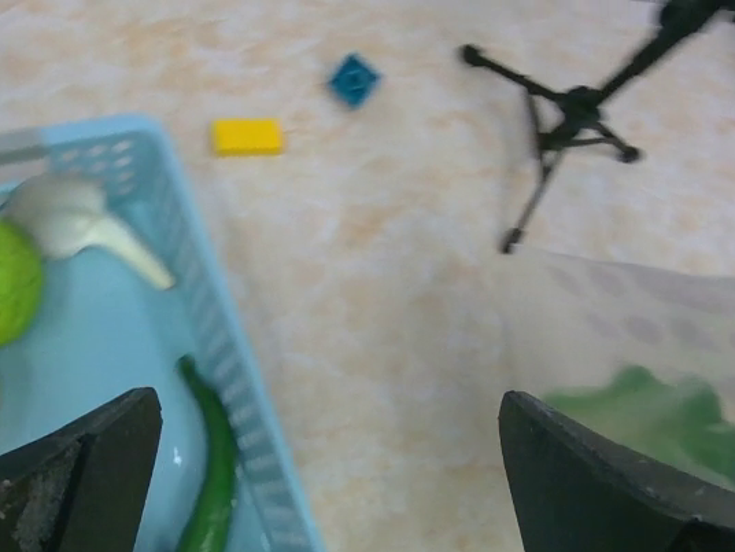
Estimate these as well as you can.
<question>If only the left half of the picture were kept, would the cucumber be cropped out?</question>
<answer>No</answer>
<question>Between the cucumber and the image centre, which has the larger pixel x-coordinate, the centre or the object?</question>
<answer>The centre</answer>
